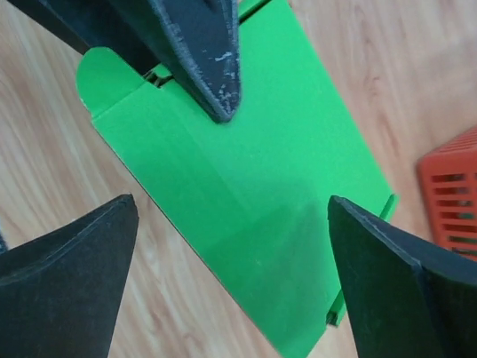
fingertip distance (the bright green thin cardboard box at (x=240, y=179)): 1.8 centimeters
